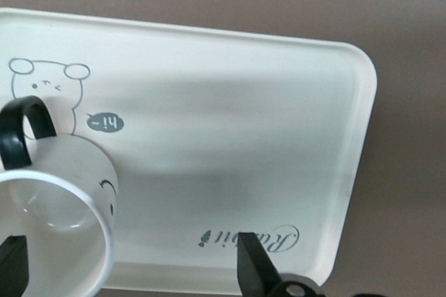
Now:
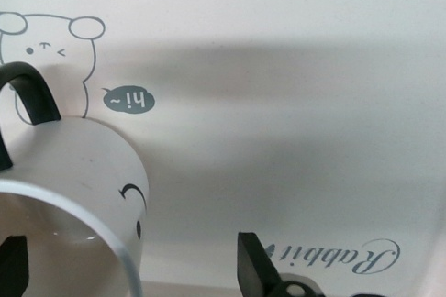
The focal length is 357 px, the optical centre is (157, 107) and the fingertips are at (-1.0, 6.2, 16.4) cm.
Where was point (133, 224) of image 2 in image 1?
[108, 205]
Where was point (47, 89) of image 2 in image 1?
[48, 114]
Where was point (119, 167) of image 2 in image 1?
[99, 168]
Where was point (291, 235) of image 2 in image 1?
[222, 222]
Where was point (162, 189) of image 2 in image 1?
[127, 188]
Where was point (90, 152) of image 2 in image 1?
[79, 157]
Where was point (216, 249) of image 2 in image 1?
[168, 235]
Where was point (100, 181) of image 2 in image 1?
[87, 175]
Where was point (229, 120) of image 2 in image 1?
[177, 138]
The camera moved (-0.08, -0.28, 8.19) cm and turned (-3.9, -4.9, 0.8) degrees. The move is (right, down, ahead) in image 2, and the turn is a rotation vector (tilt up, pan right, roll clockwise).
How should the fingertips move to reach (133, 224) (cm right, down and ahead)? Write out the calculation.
Same point in image 1: (108, 205)
Lens distortion: small
Corrected for the turn = (108, 205) rotated by (3.9, 4.9, -0.8) degrees = (141, 179)
Parallax in y = 179 − 224 = -45 px
Pixels from centre = 179 − 107 = 72 px
Depth = (focal length × move down − pixels from centre × move ahead) ÷ parallax = (357 × (-0.28) − 72 × 8.19) ÷ (-45) = (-99.96 − 589.68) ÷ (-45) = -689.64 ÷ (-45) = 15.3 cm
Right of the camera = (x − centre x) × depth ÷ focal length = (133 − 157) × 15.3 ÷ 357 = -1.0 cm
Down from the camera = (y − centre y) × depth ÷ focal length = (224 − 107) × 15.3 ÷ 357 = 5.0 cm
Offset = (right, down, depth) − fingertips = (-1.0, 5.0, 15.3) − (-1.0, 6.2, 16.4) = (0.0, -1.2, -1.1) cm
Between the fingers? maybe
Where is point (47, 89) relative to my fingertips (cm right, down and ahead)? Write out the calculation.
Same point in image 1: (48, 114)
Lens distortion: small
Corrected for the turn = (48, 114) rotated by (3.9, 4.9, -0.8) degrees = (80, 91)
Parallax in x = 80 − 47 = 33 px
Pixels from centre = 80 − 157 = -77 px
Depth = (focal length × move right − pixels from centre × move ahead) ÷ parallax = (357 × (-0.08) − (-77) × 8.19) ÷ 33 = (-28.56 − (-630.63)) ÷ 33 = 602.07 ÷ 33 = 18.2 cm
Right of the camera = (x − centre x) × depth ÷ focal length = (47 − 157) × 18.2 ÷ 357 = -5.6 cm
Down from the camera = (y − centre y) × depth ÷ focal length = (89 − 107) × 18.2 ÷ 357 = -0.9 cm
Offset = (right, down, depth) − fingertips = (-5.6, -0.9, 18.2) − (-1.0, 6.2, 16.4) = (-4.6, -7.1, 1.8) cm
Between the fingers? no
